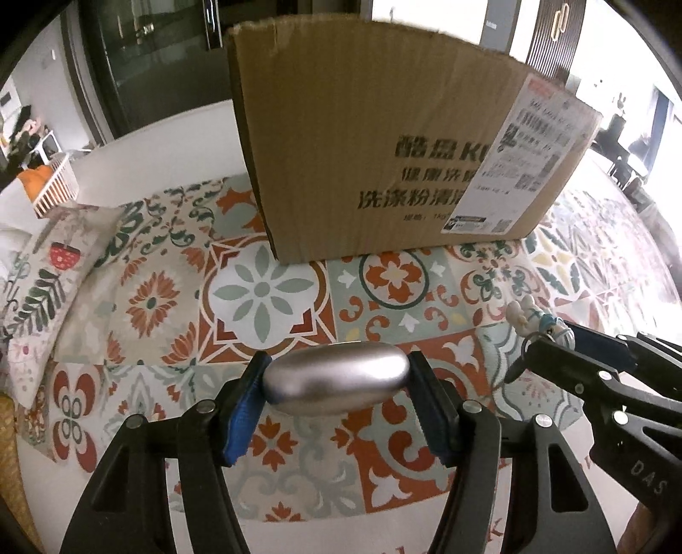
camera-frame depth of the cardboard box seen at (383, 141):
10.4 cm
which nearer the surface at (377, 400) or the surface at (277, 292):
the surface at (377, 400)
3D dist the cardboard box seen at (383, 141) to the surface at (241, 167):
20.2 cm
